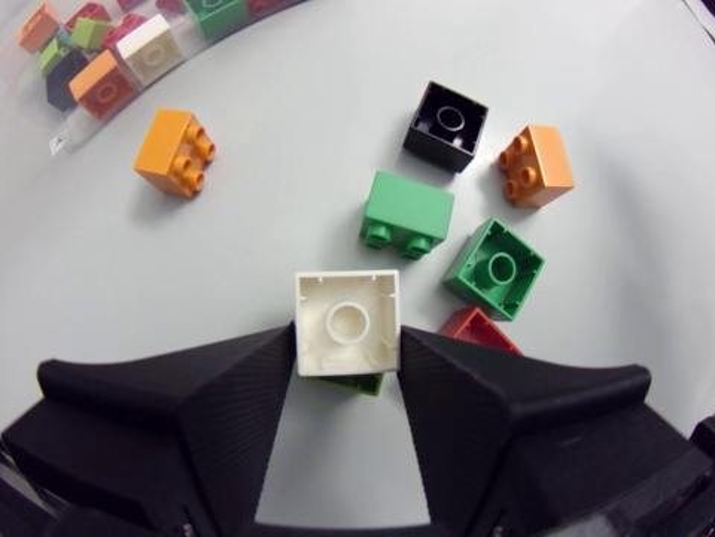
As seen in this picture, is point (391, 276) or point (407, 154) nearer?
point (391, 276)

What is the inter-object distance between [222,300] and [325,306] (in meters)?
0.06

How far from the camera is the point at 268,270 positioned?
0.15 meters

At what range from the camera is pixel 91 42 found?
0.412 feet

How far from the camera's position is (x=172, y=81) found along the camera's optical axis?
0.515ft

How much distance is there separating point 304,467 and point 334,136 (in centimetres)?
15.8

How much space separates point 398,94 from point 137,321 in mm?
178

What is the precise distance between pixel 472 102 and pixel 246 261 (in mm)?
129

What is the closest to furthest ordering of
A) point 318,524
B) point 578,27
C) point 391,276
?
1. point 391,276
2. point 318,524
3. point 578,27

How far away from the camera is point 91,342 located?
0.14 m

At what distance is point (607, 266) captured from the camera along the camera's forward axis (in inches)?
6.15

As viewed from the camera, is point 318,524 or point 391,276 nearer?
point 391,276

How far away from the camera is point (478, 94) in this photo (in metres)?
0.17

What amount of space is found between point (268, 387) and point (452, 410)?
4.8 centimetres

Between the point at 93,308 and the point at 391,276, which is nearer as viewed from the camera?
the point at 391,276

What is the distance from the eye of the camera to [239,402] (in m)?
0.06

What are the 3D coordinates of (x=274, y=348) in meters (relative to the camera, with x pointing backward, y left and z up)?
(-0.089, 0.022, -0.022)

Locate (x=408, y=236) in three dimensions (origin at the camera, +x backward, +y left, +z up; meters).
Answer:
(-0.127, -0.020, 0.012)

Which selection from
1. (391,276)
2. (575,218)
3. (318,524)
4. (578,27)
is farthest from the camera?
(578,27)

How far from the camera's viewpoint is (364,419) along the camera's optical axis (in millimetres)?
139

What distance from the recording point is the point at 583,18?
0.19 m

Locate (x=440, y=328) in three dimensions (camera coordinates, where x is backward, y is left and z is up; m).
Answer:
(-0.146, -0.037, -0.027)

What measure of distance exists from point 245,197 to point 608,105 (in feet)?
0.83
